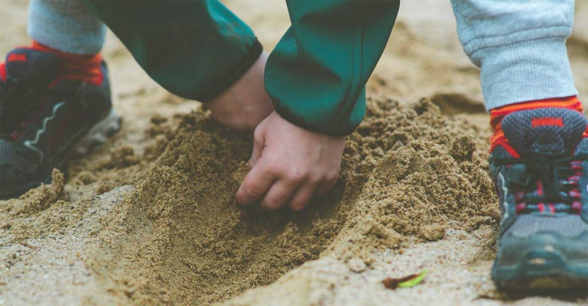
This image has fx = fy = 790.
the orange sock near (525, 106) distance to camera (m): 0.620
